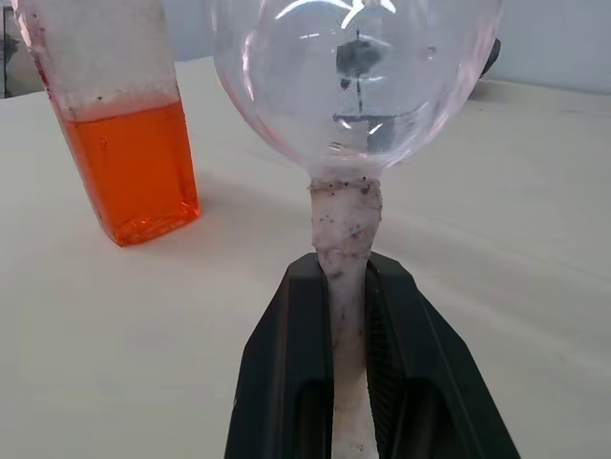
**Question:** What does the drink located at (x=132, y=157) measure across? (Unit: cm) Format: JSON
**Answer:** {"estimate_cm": 5.8}

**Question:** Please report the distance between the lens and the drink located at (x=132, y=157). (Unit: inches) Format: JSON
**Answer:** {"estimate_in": 7.9}

